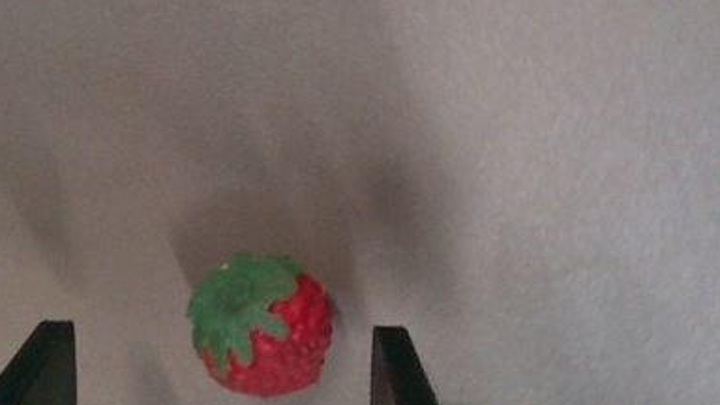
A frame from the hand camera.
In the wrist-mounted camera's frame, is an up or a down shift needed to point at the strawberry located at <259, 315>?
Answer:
up
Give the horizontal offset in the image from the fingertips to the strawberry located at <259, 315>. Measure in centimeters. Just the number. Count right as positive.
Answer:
+0.8
